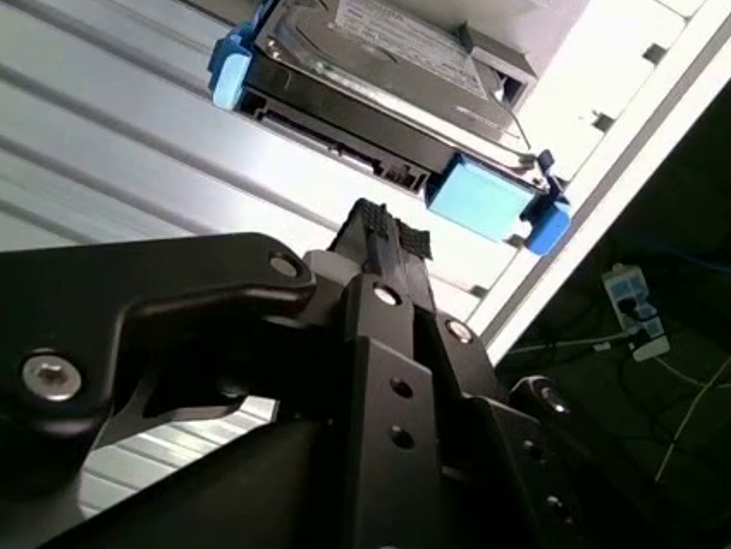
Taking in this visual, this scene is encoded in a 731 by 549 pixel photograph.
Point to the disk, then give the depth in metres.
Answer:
(380, 88), 0.208 metres

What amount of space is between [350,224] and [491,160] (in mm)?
68

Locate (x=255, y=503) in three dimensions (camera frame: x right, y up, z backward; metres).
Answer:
(-0.012, -0.025, -0.073)

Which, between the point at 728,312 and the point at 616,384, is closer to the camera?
the point at 728,312

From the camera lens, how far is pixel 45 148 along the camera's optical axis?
37.1cm

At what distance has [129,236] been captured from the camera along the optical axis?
0.399 m

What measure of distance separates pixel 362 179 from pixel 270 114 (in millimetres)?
180

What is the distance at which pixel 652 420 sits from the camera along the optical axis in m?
1.535

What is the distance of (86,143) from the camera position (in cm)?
36.9

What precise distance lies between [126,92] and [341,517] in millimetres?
334

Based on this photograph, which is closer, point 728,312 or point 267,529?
point 267,529

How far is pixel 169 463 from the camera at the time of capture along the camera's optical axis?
0.502 meters

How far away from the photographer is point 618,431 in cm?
155.6

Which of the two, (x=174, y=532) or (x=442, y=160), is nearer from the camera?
(x=174, y=532)

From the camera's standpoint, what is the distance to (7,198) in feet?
1.270

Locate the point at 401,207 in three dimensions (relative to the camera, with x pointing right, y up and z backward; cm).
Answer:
(2.0, 3.8, -38.9)

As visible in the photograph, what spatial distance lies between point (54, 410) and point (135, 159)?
332 mm

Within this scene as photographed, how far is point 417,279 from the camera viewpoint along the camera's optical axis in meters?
0.145
